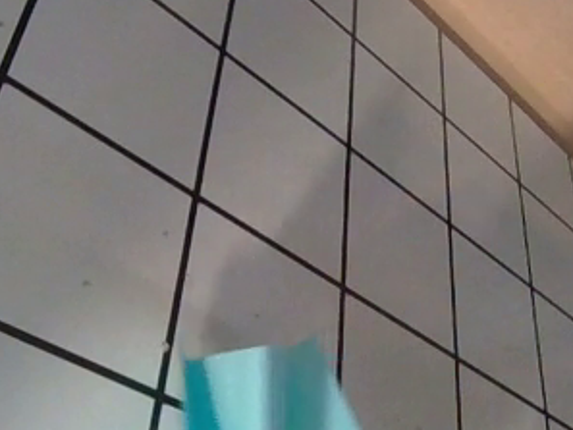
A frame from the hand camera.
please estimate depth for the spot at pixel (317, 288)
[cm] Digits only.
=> 39
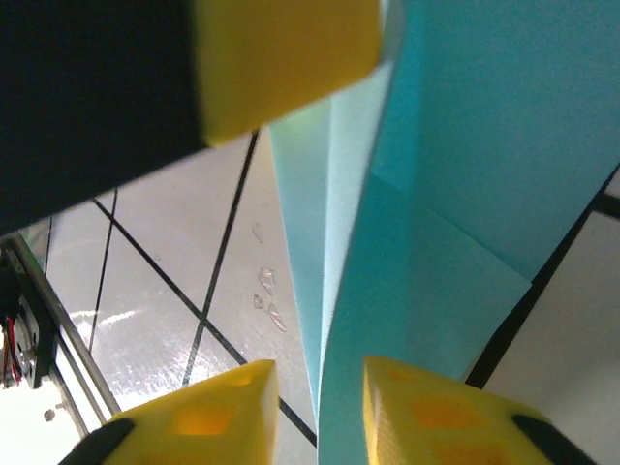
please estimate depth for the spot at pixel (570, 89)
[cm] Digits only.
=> 8
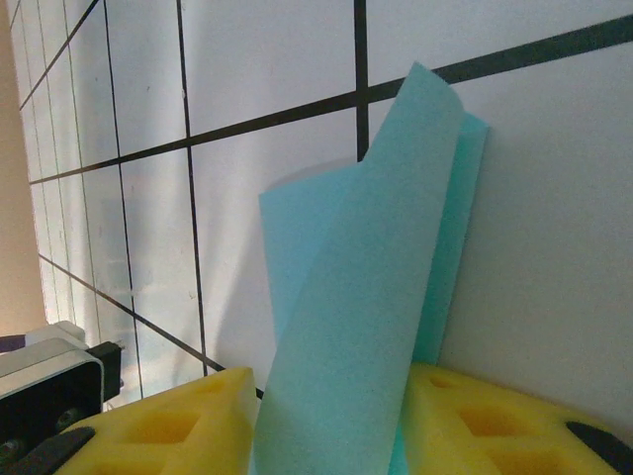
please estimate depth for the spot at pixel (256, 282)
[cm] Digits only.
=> 14
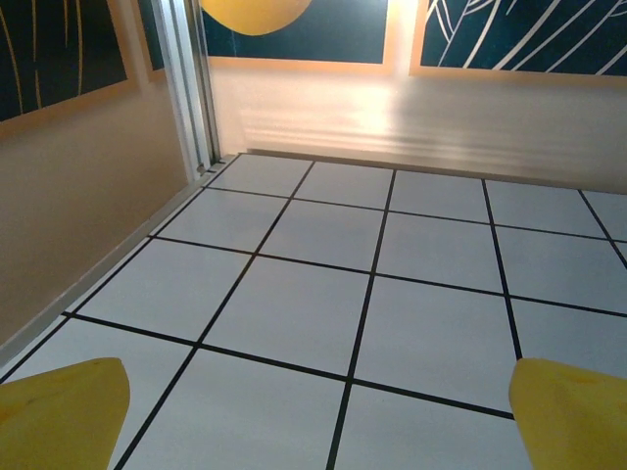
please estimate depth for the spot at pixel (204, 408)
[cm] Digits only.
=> 21
